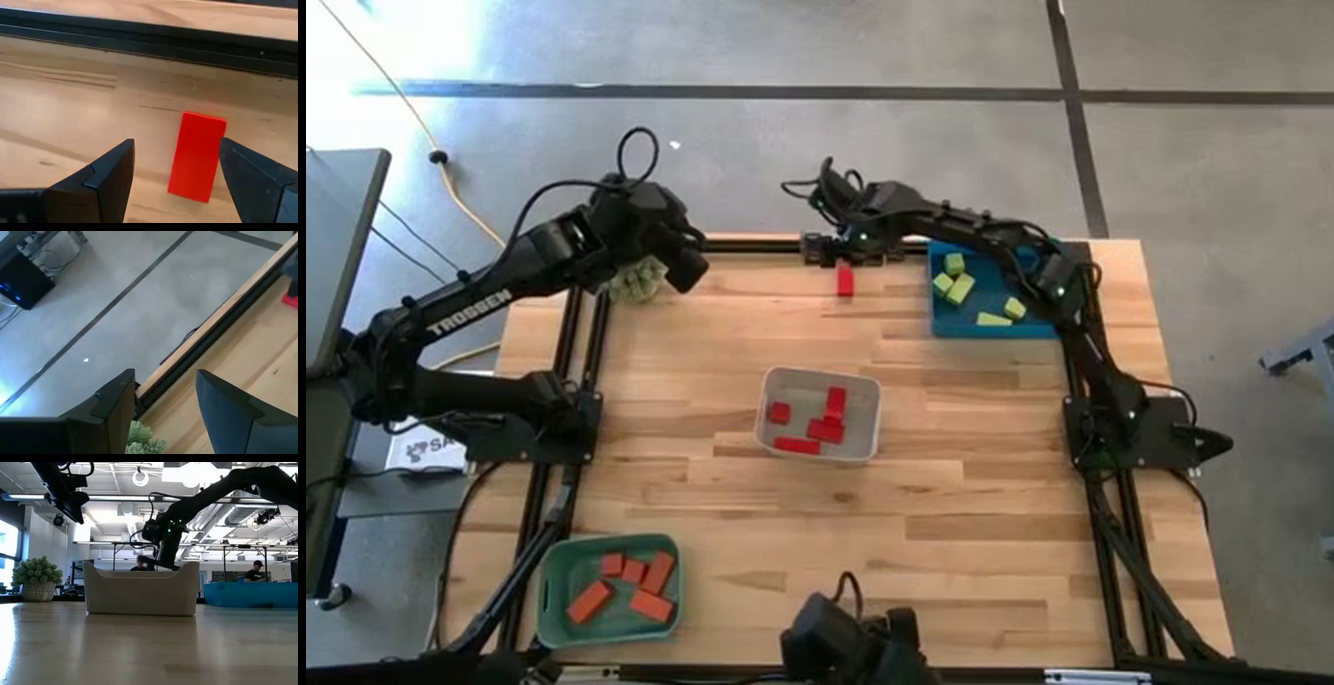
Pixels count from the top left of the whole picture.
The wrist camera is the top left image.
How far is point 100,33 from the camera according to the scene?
16.1cm

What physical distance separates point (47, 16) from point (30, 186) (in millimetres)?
157

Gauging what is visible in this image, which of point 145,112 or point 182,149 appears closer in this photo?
point 182,149

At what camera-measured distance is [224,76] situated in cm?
14.3

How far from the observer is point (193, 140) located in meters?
0.138

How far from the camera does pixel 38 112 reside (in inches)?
7.46

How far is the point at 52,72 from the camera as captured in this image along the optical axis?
0.597 ft

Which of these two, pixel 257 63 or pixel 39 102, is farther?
pixel 39 102

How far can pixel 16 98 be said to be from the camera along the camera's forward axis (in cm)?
19.5

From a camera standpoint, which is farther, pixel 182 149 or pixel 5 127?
pixel 5 127

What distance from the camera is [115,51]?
0.164m

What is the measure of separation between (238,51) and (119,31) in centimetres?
8.8

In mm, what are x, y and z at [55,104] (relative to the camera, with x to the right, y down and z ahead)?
(-84, -6, 184)

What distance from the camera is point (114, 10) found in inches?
6.36

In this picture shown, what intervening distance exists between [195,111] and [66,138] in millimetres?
116

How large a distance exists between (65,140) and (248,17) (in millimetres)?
178

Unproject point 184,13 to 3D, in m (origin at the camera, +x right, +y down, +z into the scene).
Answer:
(0.027, -0.073, 0.148)
